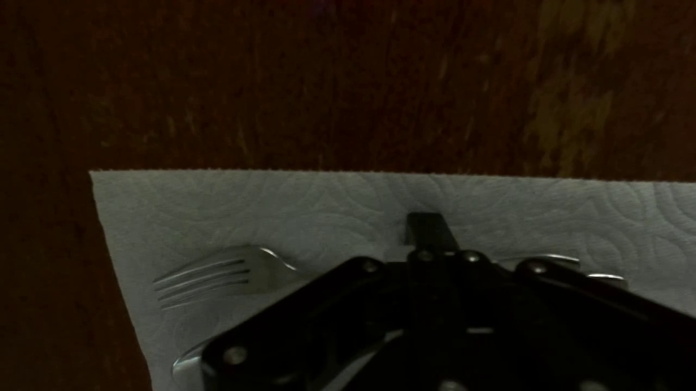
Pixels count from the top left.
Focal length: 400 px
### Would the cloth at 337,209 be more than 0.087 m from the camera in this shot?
yes

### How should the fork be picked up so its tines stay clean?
Grip it by the handle.

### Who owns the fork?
The photo can't show that.

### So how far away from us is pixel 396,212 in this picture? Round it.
Somewhere near 0.16 m.

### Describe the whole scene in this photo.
A white, embossed paper towel lies on a dark reddish-brown surface with worn patches. A metal fork and other shiny metal pieces rest on it, partly hidden behind a black gripper. The lighting is dim.

